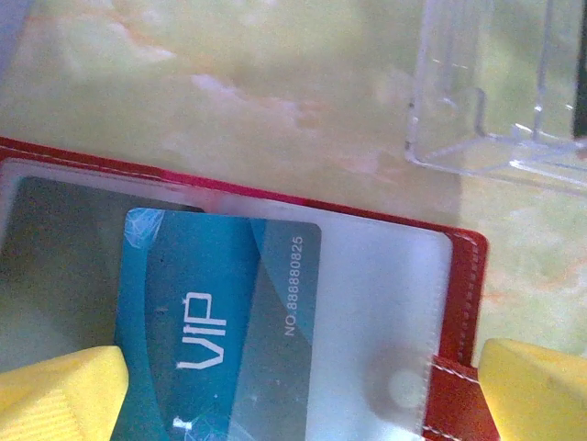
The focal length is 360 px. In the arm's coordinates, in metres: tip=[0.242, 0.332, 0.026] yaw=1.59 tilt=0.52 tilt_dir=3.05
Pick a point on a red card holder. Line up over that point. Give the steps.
Red card holder: pixel (457, 413)
Where the gripper would land: (302, 361)
Gap right in the picture: about 0.044 m
Gap up in the picture: about -0.019 m
Picture right, in the arm's axes = (cos(yaw), sin(yaw)) = (cos(1.59), sin(1.59)) = (-0.019, 1.000)
Picture up, in the arm's axes = (-sin(yaw), cos(yaw)) = (-1.000, -0.019)
Move = gap right * picture right + gap up * picture up = 0.044 * (-0.019, 1.000) + (-0.019) * (-1.000, -0.019) = (0.018, 0.044) m
New position = tip + move = (0.242, 0.332) + (0.018, 0.044) = (0.260, 0.376) m
Distance to move = sqrt(0.018^2 + 0.044^2) = 0.048 m
Already lined up (within 0.02 m)? 0.048 >= 0.02, so no
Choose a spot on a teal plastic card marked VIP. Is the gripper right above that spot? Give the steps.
Teal plastic card marked VIP: pixel (215, 321)
Where the gripper would land: (302, 361)
Gap right in the picture: about -0.023 m
Gap up in the picture: about 0.010 m
Picture right, in the arm's axes = (cos(yaw), sin(yaw)) = (cos(1.59), sin(1.59)) = (-0.019, 1.000)
Picture up, in the arm's axes = (-sin(yaw), cos(yaw)) = (-1.000, -0.019)
Move = gap right * picture right + gap up * picture up = -0.023 * (-0.019, 1.000) + 0.010 * (-1.000, -0.019) = (-0.010, -0.023) m
New position = tip + move = (0.242, 0.332) + (-0.010, -0.023) = (0.232, 0.309) m
Distance to move = sqrt((-0.010)^2 + (-0.023)^2) = 0.025 m
Lined up (within 0.02 m)? 0.025 >= 0.02, so no
